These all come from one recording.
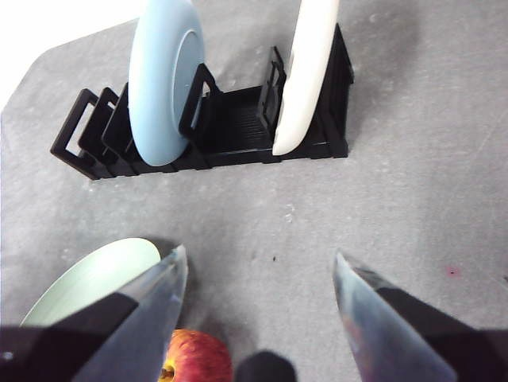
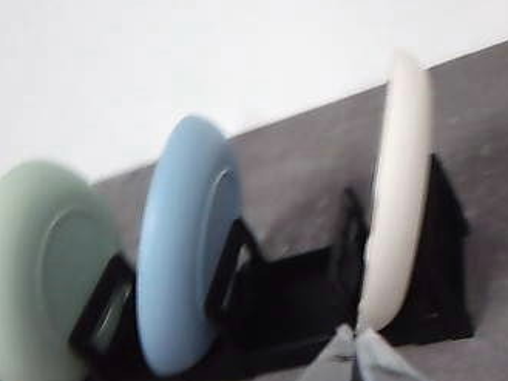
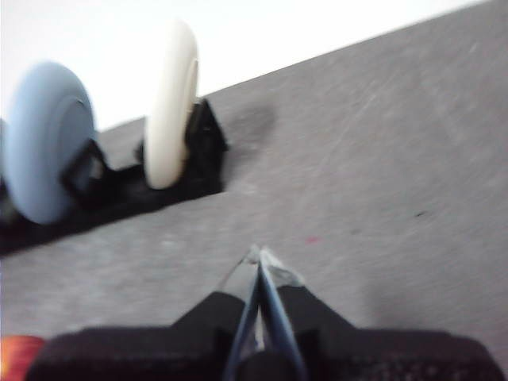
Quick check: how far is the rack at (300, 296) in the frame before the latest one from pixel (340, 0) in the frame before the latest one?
13.9in
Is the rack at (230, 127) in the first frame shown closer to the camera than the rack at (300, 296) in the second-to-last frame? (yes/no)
yes
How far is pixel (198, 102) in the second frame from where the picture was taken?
35.0in
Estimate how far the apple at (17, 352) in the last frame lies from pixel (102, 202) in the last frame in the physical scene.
11.0in
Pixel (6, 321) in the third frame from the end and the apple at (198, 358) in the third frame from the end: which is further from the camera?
pixel (6, 321) in the third frame from the end
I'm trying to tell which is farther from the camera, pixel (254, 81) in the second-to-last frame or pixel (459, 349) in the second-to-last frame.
pixel (254, 81) in the second-to-last frame
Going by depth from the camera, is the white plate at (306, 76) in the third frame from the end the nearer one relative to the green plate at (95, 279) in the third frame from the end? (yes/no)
yes
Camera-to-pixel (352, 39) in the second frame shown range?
30.9in
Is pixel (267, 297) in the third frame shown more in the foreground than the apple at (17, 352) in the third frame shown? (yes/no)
yes
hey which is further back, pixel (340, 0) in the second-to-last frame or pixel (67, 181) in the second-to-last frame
pixel (340, 0) in the second-to-last frame
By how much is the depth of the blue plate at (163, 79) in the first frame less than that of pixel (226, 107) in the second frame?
21.5in
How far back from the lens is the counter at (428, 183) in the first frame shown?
13.0in
